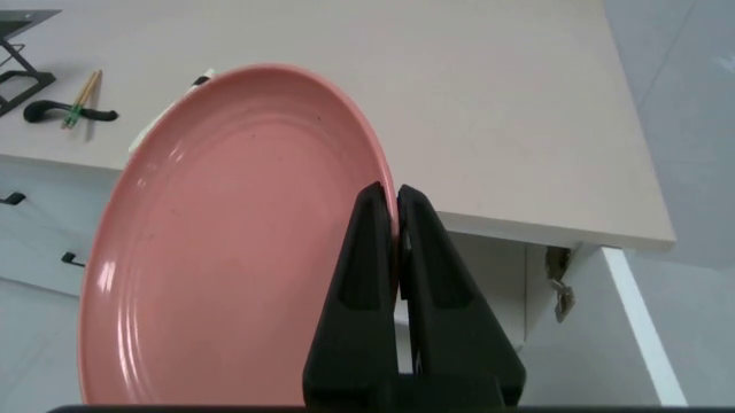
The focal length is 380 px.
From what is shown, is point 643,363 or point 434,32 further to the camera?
point 434,32

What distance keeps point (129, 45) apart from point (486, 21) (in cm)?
67.7

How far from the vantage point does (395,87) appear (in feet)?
1.69

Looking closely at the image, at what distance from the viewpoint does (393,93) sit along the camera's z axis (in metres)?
0.51

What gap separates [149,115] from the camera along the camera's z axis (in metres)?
0.54

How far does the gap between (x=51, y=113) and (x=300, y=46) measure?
0.41 m

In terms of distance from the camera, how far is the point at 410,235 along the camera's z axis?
0.315ft

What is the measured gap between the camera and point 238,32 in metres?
0.71

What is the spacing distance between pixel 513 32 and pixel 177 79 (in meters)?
0.55

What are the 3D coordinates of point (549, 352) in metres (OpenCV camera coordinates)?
(0.241, 0.188, 0.488)

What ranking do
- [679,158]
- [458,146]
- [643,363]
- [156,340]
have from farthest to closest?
[679,158] > [458,146] > [643,363] > [156,340]

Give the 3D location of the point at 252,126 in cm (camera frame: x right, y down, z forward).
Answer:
(-4.9, -3.6, 16.4)

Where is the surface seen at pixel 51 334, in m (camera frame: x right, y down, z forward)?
(-0.985, 0.394, 1.172)

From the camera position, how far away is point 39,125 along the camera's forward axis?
1.849ft

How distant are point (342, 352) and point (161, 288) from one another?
138mm

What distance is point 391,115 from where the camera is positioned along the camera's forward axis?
18.62 inches

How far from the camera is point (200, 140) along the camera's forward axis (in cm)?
17.3

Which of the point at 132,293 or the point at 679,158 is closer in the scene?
the point at 132,293

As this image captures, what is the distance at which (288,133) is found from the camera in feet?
0.51

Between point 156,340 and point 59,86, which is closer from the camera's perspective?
point 156,340

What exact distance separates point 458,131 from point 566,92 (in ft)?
0.51

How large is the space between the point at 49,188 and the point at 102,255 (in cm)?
58.2

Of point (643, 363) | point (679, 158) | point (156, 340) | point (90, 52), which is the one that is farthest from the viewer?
point (679, 158)
